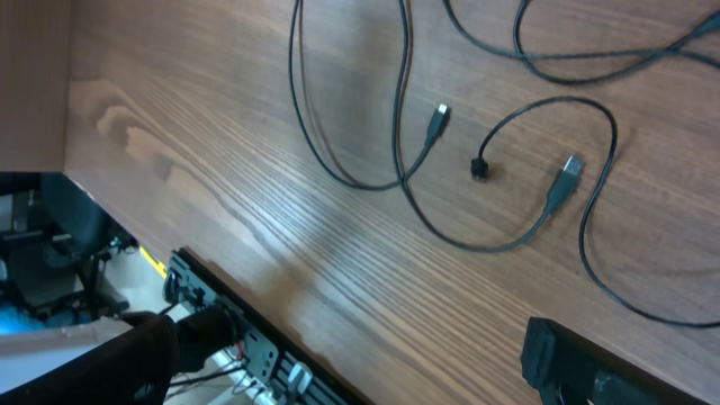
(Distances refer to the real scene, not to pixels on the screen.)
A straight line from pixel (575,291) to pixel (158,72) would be 612mm long.
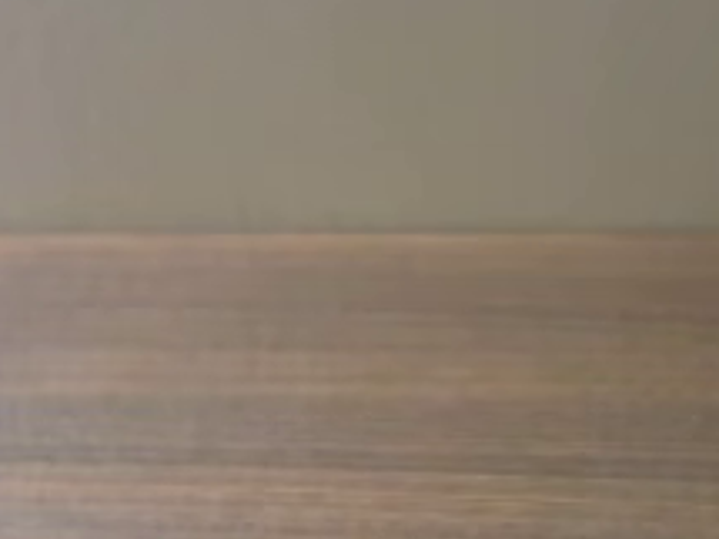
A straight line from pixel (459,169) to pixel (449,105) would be 39mm long.
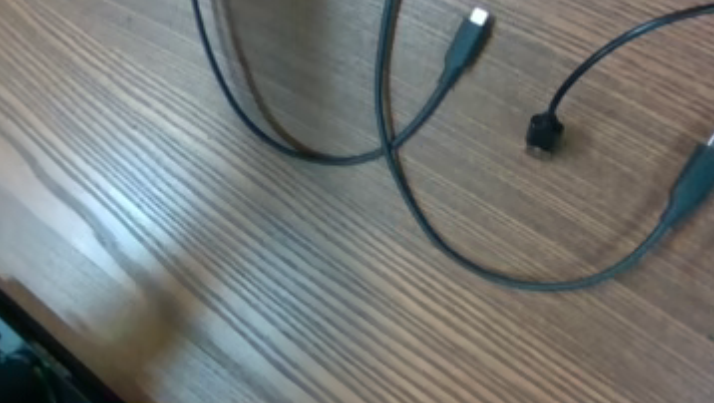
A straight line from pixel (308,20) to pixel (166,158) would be 133mm long.
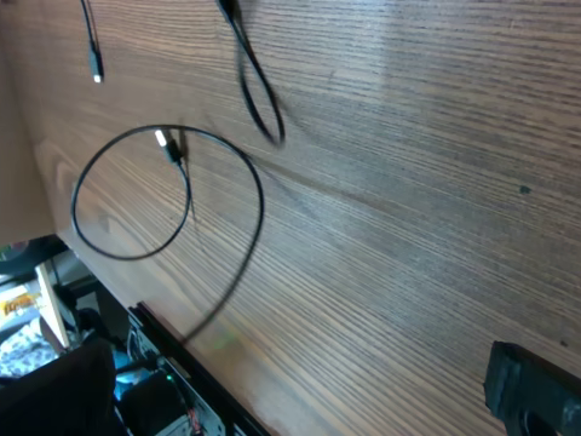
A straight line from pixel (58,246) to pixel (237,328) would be 1671mm long.
